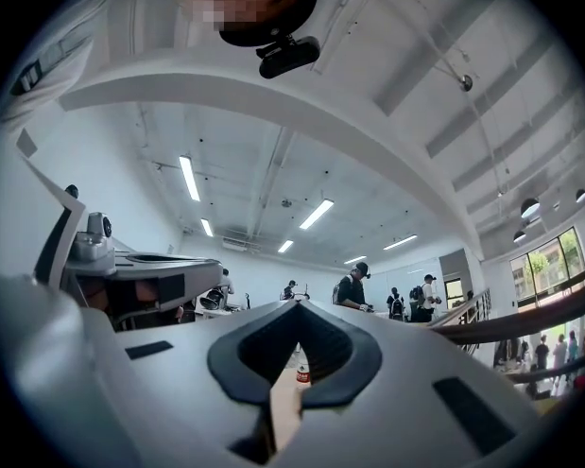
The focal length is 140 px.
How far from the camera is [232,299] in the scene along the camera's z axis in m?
5.06

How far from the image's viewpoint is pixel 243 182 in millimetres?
3172

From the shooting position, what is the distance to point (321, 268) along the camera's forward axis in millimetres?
6555

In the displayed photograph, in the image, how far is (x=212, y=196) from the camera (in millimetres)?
3660

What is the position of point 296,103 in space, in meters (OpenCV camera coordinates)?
(0.017, -0.783, 0.677)

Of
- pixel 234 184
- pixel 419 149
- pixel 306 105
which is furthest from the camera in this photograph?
pixel 234 184

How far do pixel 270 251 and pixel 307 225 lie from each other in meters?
3.21

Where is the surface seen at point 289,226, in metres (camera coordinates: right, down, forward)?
(-0.103, -0.274, 5.161)

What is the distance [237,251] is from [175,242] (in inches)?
101.58

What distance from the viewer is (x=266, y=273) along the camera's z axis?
5817 millimetres

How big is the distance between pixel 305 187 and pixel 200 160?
249.7 centimetres

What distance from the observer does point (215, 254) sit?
5.44 meters

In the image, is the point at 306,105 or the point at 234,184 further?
the point at 234,184

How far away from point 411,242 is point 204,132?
684.6cm

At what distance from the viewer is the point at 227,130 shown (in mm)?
2051

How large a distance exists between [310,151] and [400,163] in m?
1.94

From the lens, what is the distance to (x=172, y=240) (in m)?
4.59

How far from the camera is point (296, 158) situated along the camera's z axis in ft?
8.72

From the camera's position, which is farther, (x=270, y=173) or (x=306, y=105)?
(x=270, y=173)

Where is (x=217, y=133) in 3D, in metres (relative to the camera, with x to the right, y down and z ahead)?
(-1.353, -1.786, 2.087)

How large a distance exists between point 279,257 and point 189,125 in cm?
538.2

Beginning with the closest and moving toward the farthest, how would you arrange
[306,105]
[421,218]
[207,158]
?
1. [306,105]
2. [207,158]
3. [421,218]

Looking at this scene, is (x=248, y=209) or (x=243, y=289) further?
(x=243, y=289)
